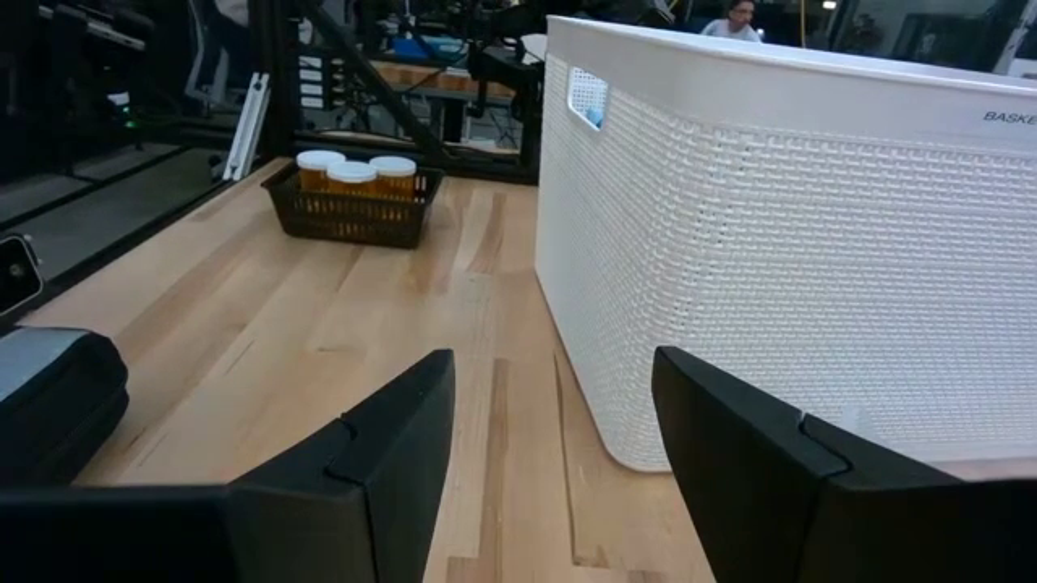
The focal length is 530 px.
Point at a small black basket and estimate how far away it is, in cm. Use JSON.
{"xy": [341, 217], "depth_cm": 48.6}
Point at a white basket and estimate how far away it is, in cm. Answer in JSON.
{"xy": [786, 229], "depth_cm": 21.2}
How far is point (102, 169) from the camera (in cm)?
282.9
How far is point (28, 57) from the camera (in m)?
0.648
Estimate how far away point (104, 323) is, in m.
0.360
